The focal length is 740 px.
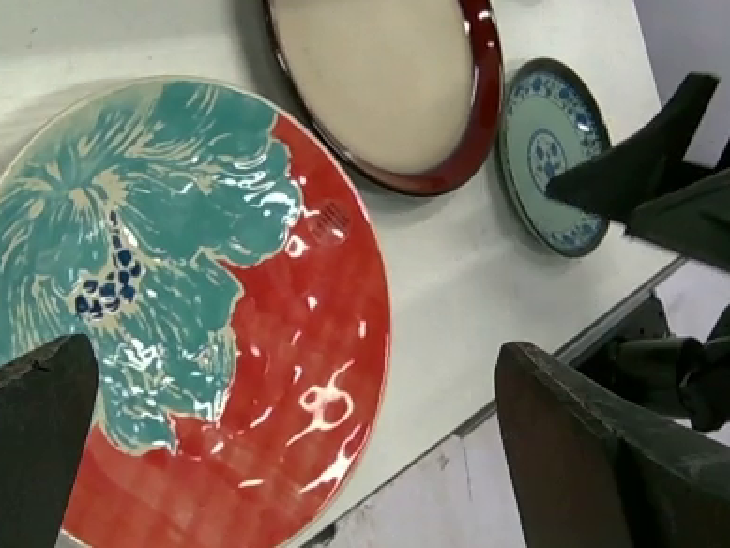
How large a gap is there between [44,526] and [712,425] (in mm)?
502

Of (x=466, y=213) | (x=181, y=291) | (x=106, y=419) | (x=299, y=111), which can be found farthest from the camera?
(x=466, y=213)

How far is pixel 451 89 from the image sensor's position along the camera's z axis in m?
0.497

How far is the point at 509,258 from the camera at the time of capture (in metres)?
0.526

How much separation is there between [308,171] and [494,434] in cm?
22.7

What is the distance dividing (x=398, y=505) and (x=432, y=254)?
15.3 centimetres

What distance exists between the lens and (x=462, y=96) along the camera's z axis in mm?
504

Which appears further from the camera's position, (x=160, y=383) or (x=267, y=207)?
(x=267, y=207)

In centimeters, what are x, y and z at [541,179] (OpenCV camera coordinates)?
(13.1, -7.1, 55.8)

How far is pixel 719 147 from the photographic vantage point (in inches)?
17.58

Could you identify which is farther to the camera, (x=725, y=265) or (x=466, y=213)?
(x=466, y=213)

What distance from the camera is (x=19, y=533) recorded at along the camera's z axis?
0.368ft

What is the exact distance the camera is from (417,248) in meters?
0.458

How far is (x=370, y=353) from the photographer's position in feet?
1.270

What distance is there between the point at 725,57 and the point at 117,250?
651mm

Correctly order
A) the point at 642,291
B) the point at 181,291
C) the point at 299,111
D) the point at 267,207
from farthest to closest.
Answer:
the point at 642,291, the point at 299,111, the point at 267,207, the point at 181,291

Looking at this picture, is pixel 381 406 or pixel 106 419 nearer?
pixel 106 419

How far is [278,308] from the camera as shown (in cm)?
36.5

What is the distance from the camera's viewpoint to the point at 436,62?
488 mm

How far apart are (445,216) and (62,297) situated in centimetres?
26.3

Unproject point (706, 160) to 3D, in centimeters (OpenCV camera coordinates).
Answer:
(20.1, -6.7, 44.6)

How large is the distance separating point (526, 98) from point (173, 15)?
292mm

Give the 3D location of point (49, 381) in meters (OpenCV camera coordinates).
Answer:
(-0.055, 0.019, 0.124)
